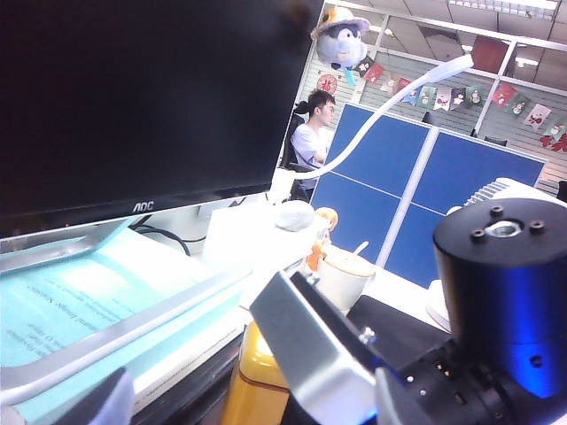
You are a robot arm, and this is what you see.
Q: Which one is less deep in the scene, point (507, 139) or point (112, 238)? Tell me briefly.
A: Point (112, 238), it seems.
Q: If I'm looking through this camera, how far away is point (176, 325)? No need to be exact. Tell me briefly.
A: Around 354 mm.
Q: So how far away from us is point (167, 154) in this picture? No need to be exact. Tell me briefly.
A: Roughly 346 mm.
